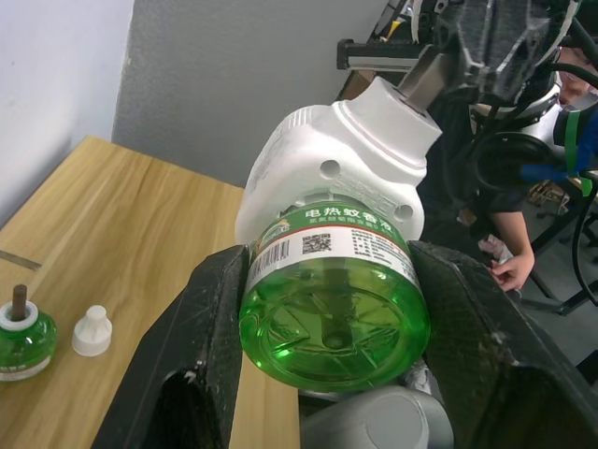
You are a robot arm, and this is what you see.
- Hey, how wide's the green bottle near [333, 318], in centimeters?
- 3.8 cm.
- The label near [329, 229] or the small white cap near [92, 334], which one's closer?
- The label.
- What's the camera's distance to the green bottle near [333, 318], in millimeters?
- 80 mm.
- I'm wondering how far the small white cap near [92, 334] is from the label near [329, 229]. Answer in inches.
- 10.3 in.
